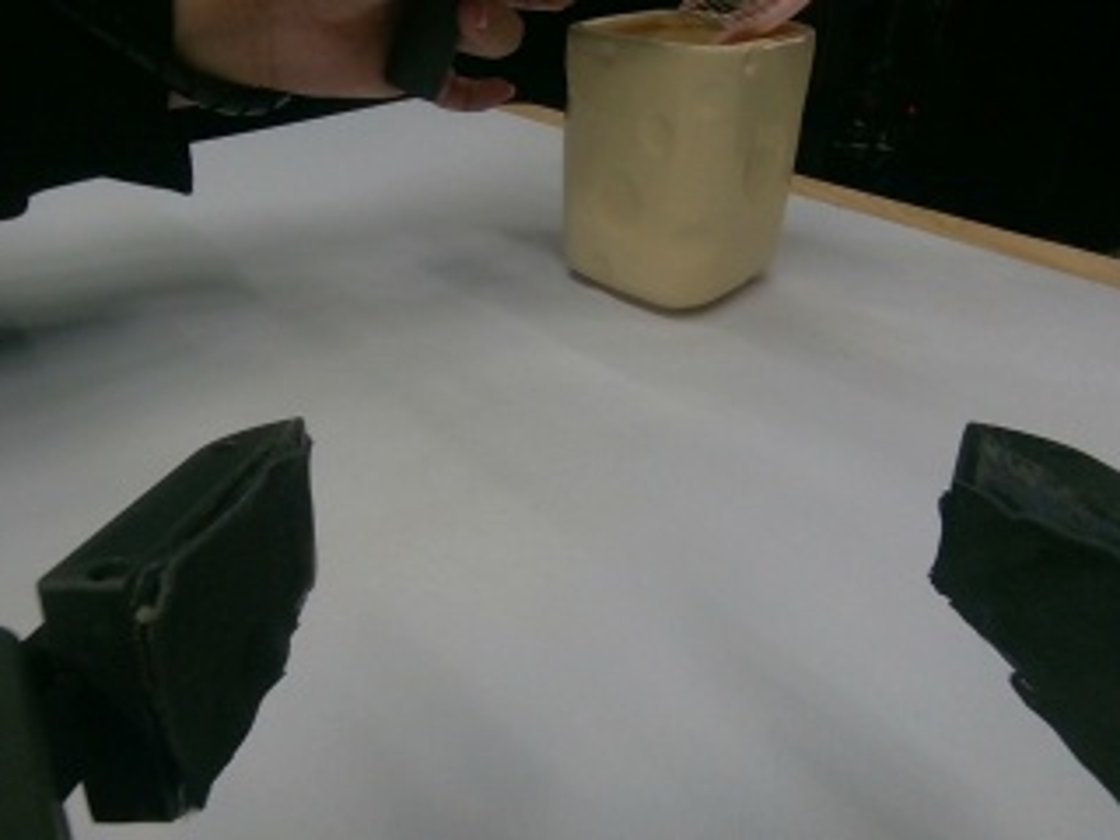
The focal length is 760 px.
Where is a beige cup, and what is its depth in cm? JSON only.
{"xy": [687, 155], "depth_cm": 29.6}
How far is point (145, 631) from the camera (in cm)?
6.2
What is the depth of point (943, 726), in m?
0.17
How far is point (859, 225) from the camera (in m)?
0.43
